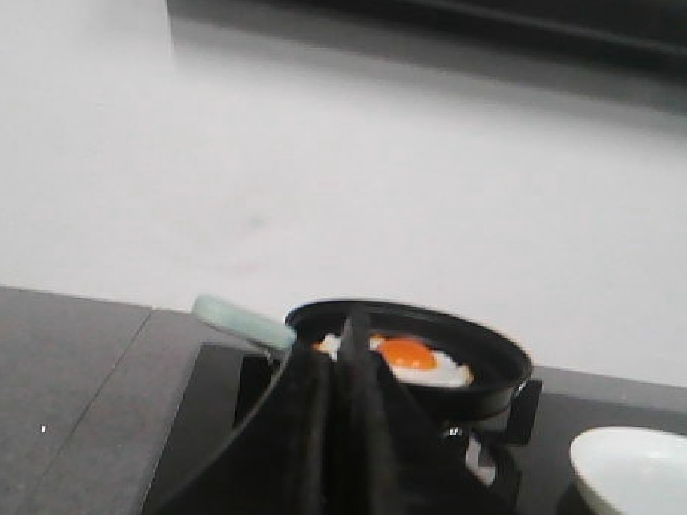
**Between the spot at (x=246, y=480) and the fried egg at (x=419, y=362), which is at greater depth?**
the fried egg at (x=419, y=362)

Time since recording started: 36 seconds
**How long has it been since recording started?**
36 seconds

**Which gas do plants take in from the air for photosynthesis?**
Carbon dioxide

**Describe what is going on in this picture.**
A pan holding a fried egg sits on a dark cooking surface, with a pale wall behind it. Part of a rounded white dish is visible at the lower right, and a grey countertop is on the left. A blurry dark gripper reaches up from the bottom of the view.

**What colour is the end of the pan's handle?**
Pale green

